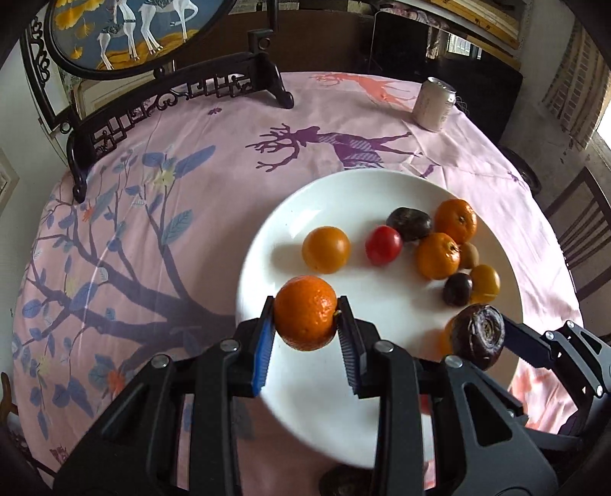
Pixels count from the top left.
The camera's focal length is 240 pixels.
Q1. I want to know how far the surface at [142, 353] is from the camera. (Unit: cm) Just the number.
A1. 14.7

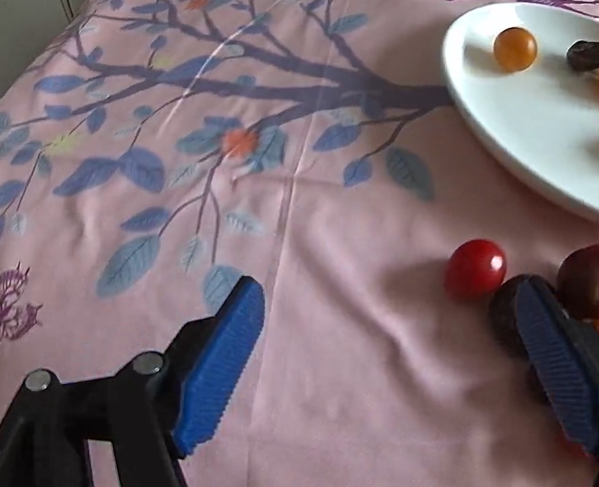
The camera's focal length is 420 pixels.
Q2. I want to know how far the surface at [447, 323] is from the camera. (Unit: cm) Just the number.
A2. 19.4

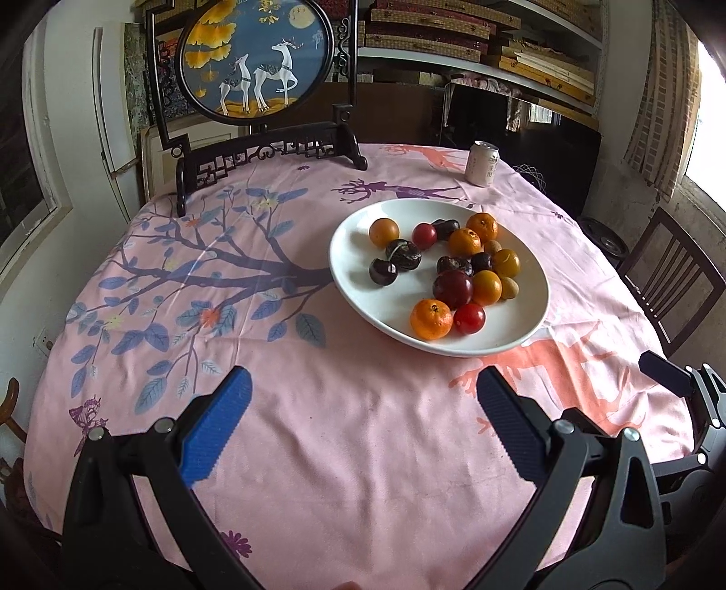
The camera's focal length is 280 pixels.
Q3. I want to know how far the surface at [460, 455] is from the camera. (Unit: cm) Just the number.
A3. 18.1

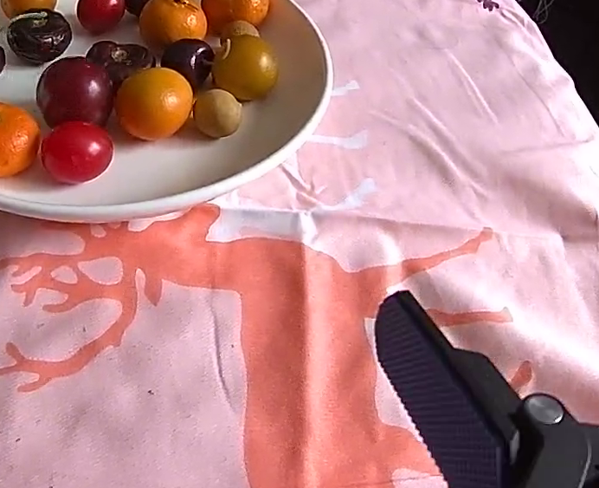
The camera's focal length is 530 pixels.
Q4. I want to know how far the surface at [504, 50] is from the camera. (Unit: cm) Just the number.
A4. 39.6

